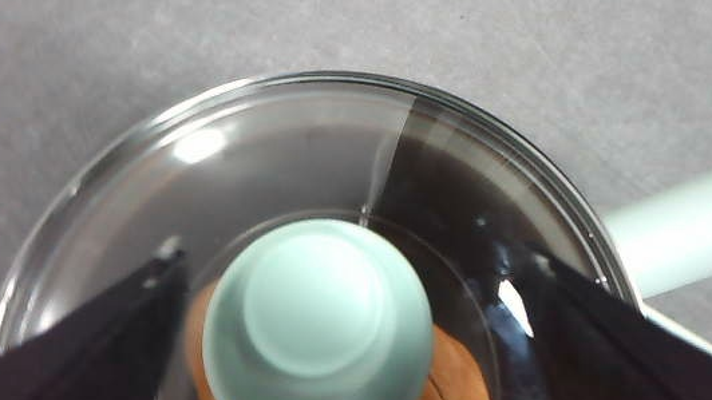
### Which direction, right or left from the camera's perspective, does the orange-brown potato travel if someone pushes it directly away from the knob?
right

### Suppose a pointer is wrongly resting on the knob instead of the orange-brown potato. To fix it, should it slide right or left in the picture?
right

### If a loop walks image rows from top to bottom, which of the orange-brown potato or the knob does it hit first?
the knob

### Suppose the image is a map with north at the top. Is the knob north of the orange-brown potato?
yes

